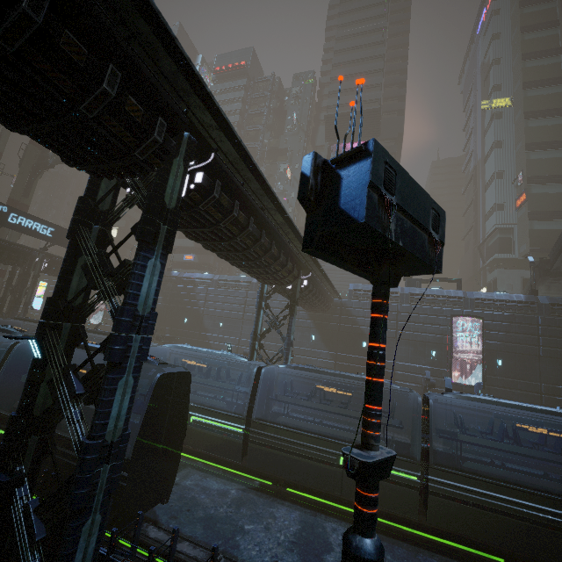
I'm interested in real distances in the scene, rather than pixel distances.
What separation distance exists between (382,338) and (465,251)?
7339cm

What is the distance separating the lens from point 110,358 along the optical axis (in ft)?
21.2

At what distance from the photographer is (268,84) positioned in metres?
60.9

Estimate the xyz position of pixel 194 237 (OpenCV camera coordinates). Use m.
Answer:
(-3.71, -1.86, 12.05)

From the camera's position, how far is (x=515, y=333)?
26438 mm

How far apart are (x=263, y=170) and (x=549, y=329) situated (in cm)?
4850

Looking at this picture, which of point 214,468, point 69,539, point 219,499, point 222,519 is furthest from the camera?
point 214,468

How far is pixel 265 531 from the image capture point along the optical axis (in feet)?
37.0

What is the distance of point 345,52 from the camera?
5084 cm

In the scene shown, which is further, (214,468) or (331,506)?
(214,468)

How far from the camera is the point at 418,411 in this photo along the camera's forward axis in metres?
12.7

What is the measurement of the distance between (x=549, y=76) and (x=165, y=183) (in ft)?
229

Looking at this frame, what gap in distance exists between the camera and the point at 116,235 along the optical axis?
62.2 metres

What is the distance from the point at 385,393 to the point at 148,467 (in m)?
24.6

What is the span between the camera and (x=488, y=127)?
54.1m

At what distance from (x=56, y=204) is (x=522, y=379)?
4045 inches

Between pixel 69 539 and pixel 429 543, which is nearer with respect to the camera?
pixel 69 539

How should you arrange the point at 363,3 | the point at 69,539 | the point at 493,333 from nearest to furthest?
the point at 69,539
the point at 493,333
the point at 363,3

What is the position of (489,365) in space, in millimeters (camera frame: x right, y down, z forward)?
(19645, 7982, 26469)

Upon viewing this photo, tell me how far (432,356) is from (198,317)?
28.1 m

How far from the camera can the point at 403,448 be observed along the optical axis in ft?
47.5

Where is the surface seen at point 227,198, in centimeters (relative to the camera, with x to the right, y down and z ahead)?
(-189, -295, 999)

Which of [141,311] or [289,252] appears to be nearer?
[141,311]
